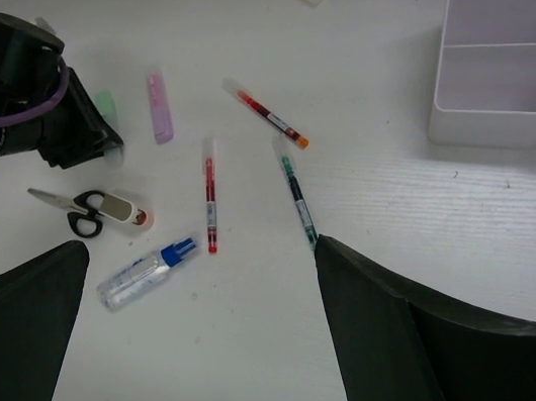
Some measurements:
Which vertical rule-of-thirds line is the black-handled scissors nearer to: left or right?
(A) left (B) right
A

Coming at the black-handled scissors from the side nearest the gripper: is that from the right or left in the image?
(A) right (B) left
A

